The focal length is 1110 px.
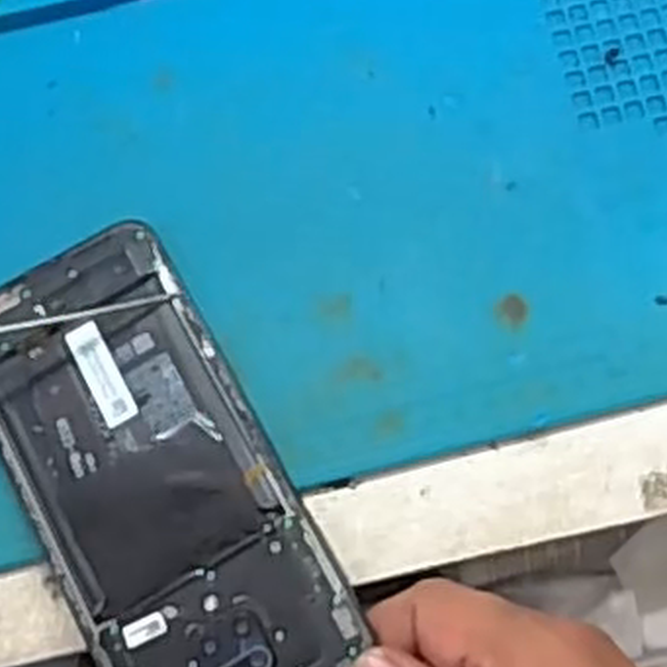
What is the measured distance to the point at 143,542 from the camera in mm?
351

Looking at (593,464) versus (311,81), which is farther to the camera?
(311,81)

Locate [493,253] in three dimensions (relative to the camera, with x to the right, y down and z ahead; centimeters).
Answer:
(5.4, -2.7, 36.9)

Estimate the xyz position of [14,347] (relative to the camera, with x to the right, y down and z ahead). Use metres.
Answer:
(-0.102, 0.004, 0.368)

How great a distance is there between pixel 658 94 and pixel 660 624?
0.642 ft

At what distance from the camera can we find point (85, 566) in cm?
35.2

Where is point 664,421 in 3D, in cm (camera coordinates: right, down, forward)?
(10.7, 2.8, 35.3)

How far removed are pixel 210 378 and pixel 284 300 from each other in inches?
1.44

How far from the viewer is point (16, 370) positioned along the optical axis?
14.42 inches

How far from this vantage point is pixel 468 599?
1.086 feet

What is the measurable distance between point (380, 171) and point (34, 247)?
124 millimetres

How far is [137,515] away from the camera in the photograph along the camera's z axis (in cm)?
35.3

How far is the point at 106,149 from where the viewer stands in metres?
0.396

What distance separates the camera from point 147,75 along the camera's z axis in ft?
1.307

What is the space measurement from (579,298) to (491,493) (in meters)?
0.070

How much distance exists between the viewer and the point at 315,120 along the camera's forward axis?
0.390m

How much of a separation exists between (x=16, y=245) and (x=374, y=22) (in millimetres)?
149

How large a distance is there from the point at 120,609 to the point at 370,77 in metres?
0.194

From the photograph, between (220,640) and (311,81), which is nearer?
(220,640)

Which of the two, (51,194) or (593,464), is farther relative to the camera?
(51,194)

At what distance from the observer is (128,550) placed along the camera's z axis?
351 mm
